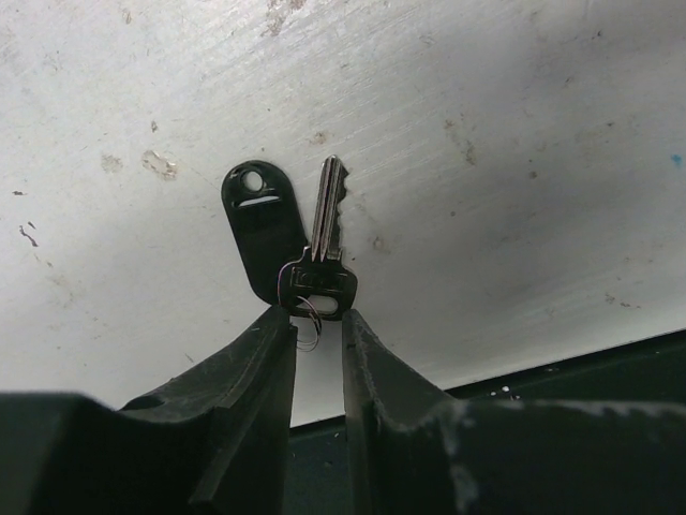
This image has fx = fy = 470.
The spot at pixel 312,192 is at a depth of 13.9 cm.
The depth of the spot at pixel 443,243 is 13.9 cm.
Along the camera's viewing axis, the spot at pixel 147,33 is 12.7 cm out.
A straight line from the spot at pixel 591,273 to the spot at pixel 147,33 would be 14.3 cm long.
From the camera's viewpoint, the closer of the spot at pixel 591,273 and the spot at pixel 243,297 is the spot at pixel 591,273.
